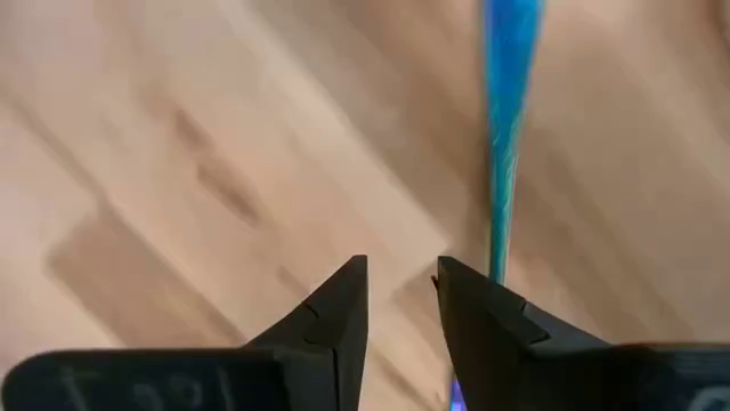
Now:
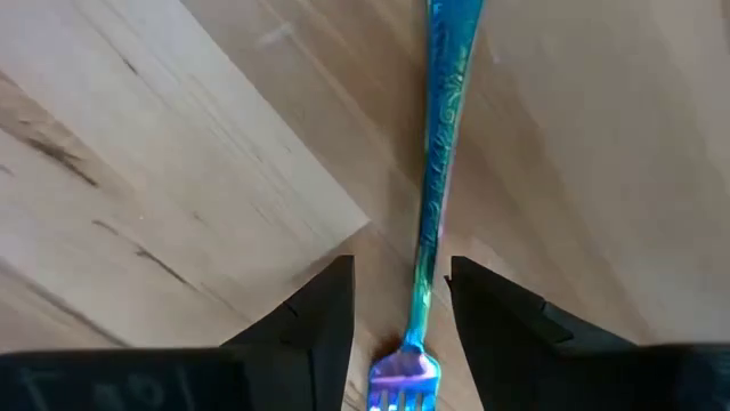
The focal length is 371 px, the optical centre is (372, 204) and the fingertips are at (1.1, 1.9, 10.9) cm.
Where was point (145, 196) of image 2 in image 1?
[291, 229]
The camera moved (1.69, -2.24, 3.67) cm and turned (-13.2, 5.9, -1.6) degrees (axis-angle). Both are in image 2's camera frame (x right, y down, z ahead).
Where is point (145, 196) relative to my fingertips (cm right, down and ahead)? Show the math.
In image 1: (291, 229)
Lens distortion: small
Corrected for the turn = (291, 229) rotated by (13.2, -5.9, 1.6) degrees = (249, 139)
Shift in x = 249 - 145 = 104 px
Pixels from centre = 249 - 372 = -123 px
Depth = (focal length * move right - pixels from centre * move ahead) / shift = (371 * 1.69 - (-123) * 3.67) / 104 = (626.99 - (-451.41)) / 104 = 1078.4 / 104 = 10.4 cm
Right of the camera = (x - centre x) * depth / focal length = (145 - 372) * 10.4 / 371 = -6.4 cm
Down from the camera = (y - centre y) * depth / focal length = (196 - 204) * 10.4 / 371 = -0.2 cm
Offset = (right, down, depth) - fingertips = (-6.4, -0.2, 10.4) - (1.1, 1.9, 10.9) = (-7.5, -2.1, -0.5) cm
Would the fingertips close on that exact spot? no
